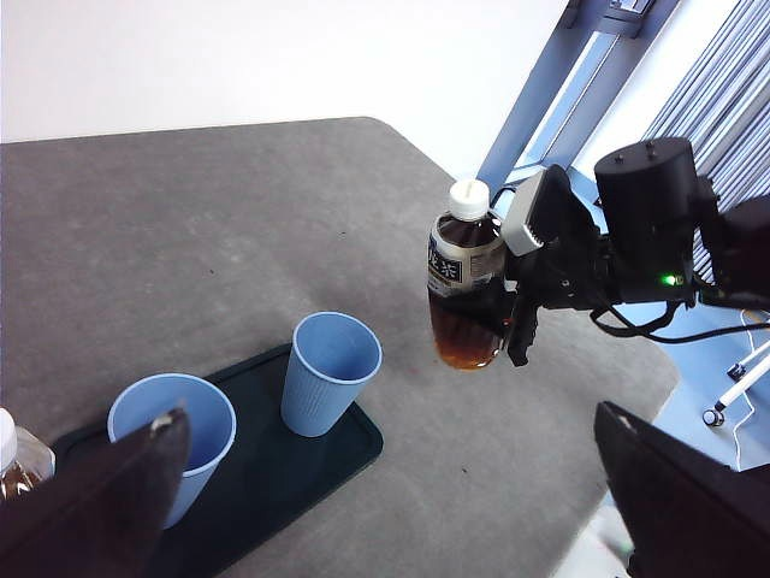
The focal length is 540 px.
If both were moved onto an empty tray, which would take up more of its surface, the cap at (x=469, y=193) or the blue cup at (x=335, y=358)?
The blue cup.

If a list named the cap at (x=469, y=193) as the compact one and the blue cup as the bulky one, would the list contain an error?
No.

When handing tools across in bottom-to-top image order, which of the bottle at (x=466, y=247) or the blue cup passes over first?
The blue cup.

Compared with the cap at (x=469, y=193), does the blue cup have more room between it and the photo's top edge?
Yes.

